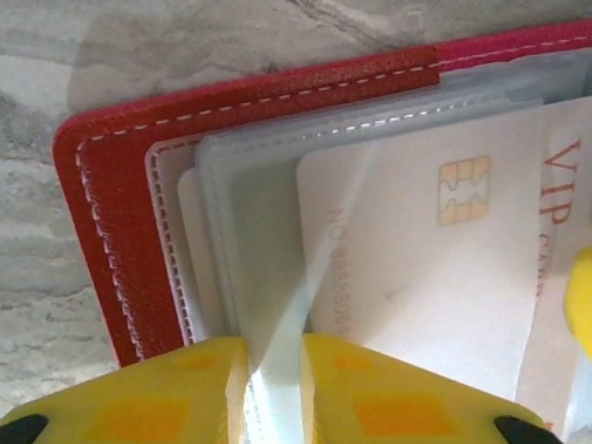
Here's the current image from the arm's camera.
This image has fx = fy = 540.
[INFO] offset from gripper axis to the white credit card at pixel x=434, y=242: 0.027 m right, then 0.020 m up
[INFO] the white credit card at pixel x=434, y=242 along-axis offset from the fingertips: 0.007 m
